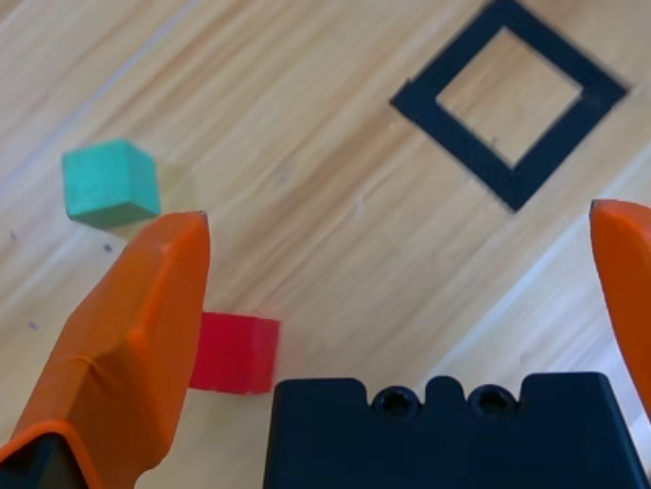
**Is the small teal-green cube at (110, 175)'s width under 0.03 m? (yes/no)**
no

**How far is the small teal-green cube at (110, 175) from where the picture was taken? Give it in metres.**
0.374 m

